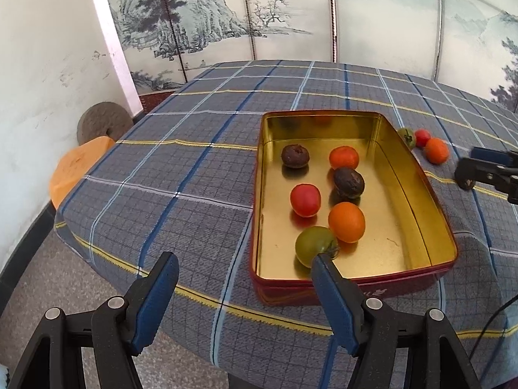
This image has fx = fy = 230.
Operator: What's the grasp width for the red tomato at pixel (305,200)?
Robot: Approximately 3.1 centimetres.
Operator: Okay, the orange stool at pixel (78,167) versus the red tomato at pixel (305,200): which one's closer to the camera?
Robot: The red tomato is the nearer one.
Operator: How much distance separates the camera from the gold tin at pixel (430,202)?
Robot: That's 17.5 centimetres.
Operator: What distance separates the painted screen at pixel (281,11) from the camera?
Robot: Estimated at 86.4 centimetres.
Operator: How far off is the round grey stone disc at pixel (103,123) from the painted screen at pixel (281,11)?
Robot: Straight line: 131.9 centimetres.
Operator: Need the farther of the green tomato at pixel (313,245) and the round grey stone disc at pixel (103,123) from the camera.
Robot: The round grey stone disc, it's more distant.
